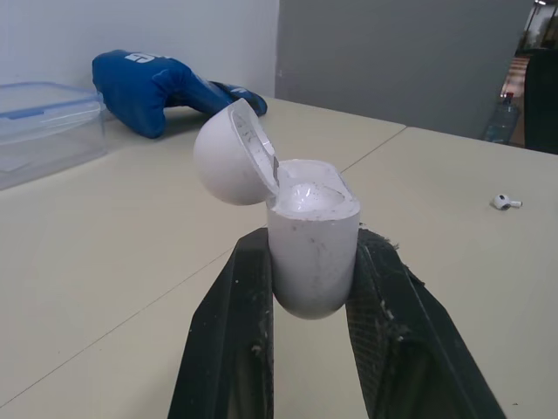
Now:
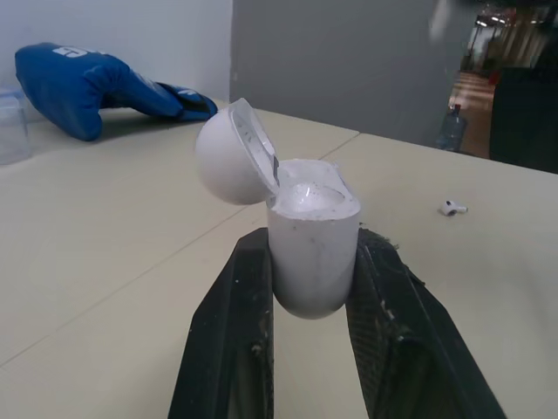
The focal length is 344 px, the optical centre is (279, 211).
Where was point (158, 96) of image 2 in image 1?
[213, 95]
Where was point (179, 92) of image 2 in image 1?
[231, 90]
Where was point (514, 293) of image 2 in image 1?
out of view
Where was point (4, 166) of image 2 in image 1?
[88, 162]
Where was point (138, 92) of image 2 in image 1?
[197, 92]
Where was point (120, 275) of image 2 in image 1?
[197, 257]
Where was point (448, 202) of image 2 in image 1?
[501, 197]
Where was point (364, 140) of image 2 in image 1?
[410, 134]
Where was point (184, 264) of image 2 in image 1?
hidden
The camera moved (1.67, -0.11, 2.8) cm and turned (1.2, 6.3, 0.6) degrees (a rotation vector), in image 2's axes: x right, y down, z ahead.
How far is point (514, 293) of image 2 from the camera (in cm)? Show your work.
Match in image 1: out of view, so can't triangulate
Depth by eye ≈ 27.4 cm
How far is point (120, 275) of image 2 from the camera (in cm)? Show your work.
Match in image 1: (197, 257)
Lens distortion: small
With the camera's turn undone = (197, 257) rotated by (-1.2, -6.3, -0.6) degrees = (156, 267)
Parallax in x = 156 − 120 = 36 px
Pixels from centre = 156 − 279 = -123 px
Depth = (focal length × move right − pixels from centre × move ahead) / parallax = (344 × 1.67 − (-123) × 2.8) / 36 = (574.48 − (-344.4)) / 36 = 918.88 / 36 = 25.5 cm
